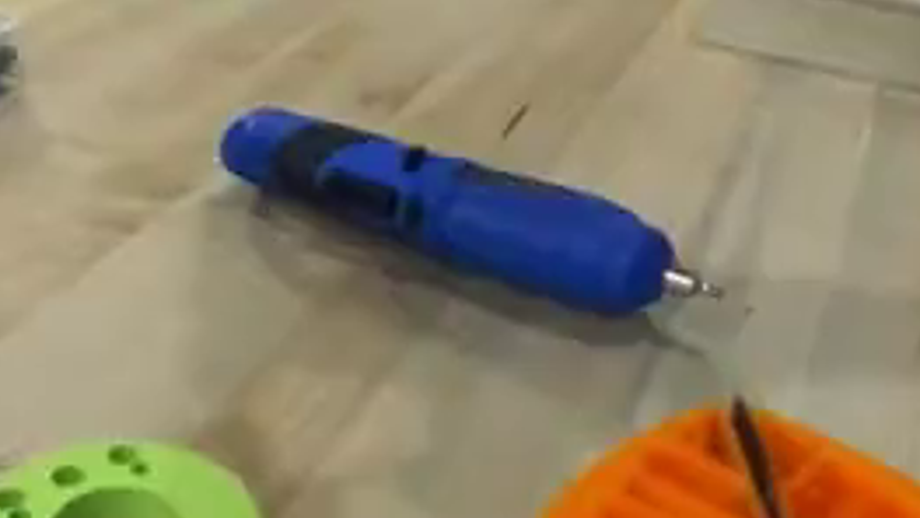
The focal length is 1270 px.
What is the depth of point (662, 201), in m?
0.626
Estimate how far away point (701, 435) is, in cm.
15.2
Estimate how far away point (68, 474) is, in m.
0.394
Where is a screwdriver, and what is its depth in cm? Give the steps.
Position in the image: (446, 208)
Endpoints: (226, 132), (711, 294)
Size in pixels = √((711 - 226)² + (294 - 132)²) = 511 px
Real size ≈ 22.6 cm
Distance from the camera = focal length · real size / size in pixels = 1270 · 22.6 / 511 = 56.2 cm
